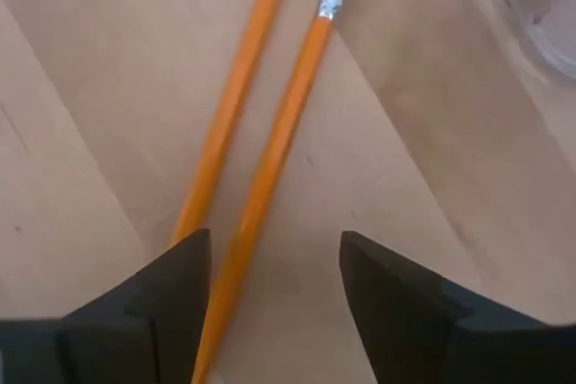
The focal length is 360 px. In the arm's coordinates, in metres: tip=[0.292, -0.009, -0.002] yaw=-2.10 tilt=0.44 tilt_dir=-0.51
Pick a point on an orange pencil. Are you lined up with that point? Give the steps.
Orange pencil: pixel (236, 264)
Spot straight below the gripper: (277, 251)
Offset right in the picture ~ -0.014 m
Offset up in the picture ~ -0.004 m
Picture right, in the arm's axes = (cos(yaw), sin(yaw)) = (cos(-2.10), sin(-2.10)) = (-0.505, -0.863)
Picture up, in the arm's axes = (-sin(yaw), cos(yaw)) = (0.863, -0.505)
Move = offset right * picture right + offset up * picture up = -0.014 * (-0.505, -0.863) + (-0.004) * (0.863, -0.505) = (0.004, 0.014) m
New position = tip + move = (0.292, -0.009) + (0.004, 0.014) = (0.296, 0.005) m
Length of the move = sqrt(0.004**2 + 0.014**2) = 0.015 m
Lined up (within 0.02 m)? 0.015 < 0.02, so yes
